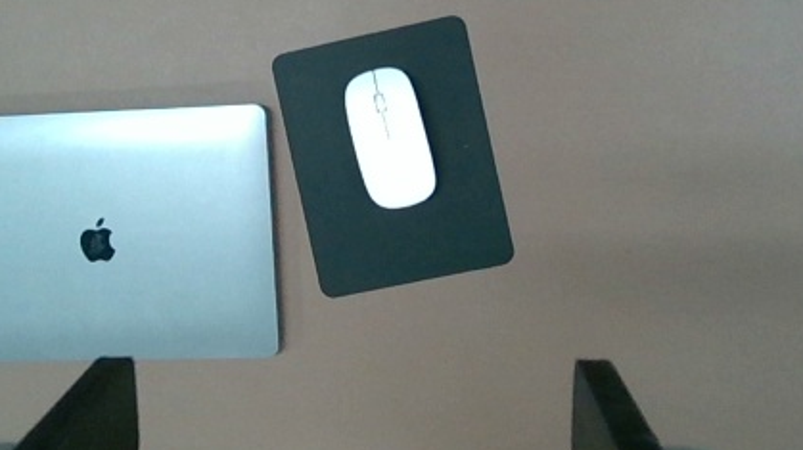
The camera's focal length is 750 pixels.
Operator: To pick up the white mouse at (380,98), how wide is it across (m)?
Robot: 0.057 meters wide.
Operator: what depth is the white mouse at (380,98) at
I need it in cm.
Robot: I'd say 60.0 centimeters.
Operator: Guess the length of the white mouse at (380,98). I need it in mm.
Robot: It's 114 millimeters long.
